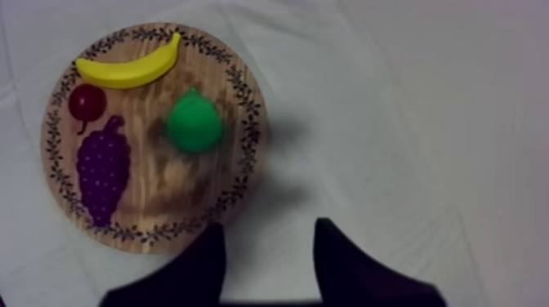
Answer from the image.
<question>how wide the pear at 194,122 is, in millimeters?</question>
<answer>Maybe 66 mm.</answer>
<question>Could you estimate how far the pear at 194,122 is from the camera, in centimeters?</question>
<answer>About 34.1 cm.</answer>
